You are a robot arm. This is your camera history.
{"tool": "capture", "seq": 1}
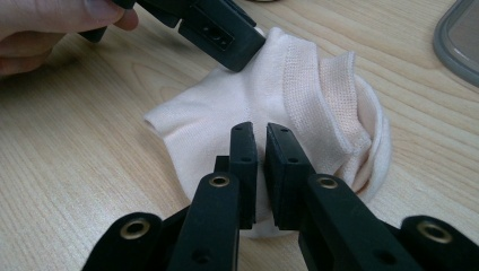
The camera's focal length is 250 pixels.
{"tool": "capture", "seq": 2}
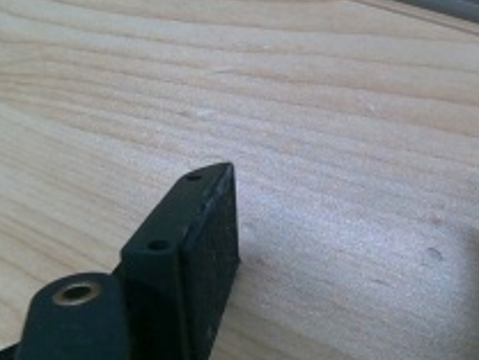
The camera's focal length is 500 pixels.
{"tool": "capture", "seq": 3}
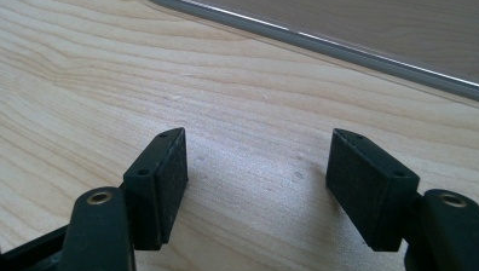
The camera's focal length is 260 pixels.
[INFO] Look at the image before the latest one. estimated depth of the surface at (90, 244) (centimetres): 11.8
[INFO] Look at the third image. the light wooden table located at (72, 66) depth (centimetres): 13.6
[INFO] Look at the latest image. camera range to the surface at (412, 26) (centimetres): 15.3
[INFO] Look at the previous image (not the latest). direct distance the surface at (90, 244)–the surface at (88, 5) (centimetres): 8.0
